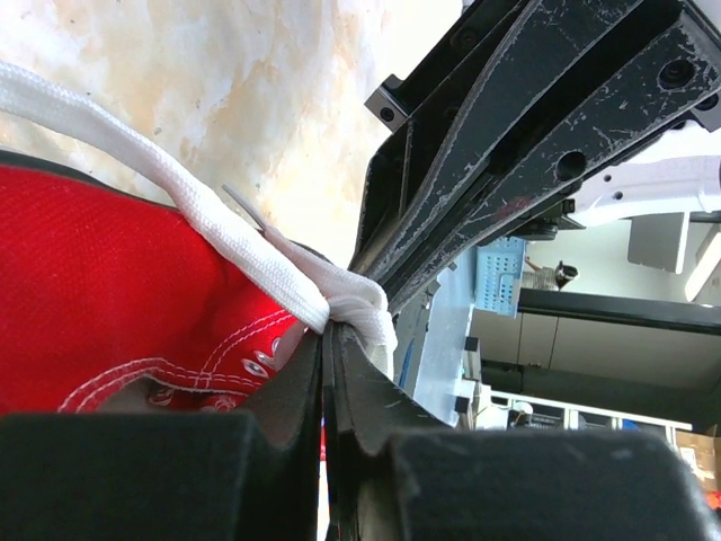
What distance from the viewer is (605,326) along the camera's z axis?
168.86 inches

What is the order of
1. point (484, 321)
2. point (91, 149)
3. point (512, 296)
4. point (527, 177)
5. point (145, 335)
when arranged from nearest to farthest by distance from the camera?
point (145, 335) < point (91, 149) < point (527, 177) < point (512, 296) < point (484, 321)

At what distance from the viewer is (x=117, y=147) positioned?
10.0cm

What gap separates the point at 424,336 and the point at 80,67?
47.3cm

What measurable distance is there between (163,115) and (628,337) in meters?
4.775

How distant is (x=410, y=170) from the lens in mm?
164

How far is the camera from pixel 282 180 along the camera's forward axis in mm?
218

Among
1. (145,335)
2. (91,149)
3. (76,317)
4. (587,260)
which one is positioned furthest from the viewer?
(587,260)

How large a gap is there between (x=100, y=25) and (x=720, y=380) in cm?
493.1

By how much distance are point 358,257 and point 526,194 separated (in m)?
0.055

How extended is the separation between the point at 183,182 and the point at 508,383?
16.185ft

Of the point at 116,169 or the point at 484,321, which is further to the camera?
the point at 484,321

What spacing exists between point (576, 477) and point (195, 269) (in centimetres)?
9.2

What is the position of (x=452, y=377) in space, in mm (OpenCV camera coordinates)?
(156, 183, 846)

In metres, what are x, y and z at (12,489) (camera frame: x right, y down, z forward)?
(-0.023, 0.015, 0.031)

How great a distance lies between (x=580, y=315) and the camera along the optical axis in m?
4.397

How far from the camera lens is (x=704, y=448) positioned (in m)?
3.096

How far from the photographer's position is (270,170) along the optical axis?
20.8 cm

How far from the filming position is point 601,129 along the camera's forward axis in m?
0.140

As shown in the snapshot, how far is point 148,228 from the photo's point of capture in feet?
0.306

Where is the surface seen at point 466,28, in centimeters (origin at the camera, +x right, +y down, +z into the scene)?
(3.5, -8.0, 16.2)

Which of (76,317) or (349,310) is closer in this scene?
(76,317)

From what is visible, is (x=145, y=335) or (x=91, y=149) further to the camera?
(x=91, y=149)
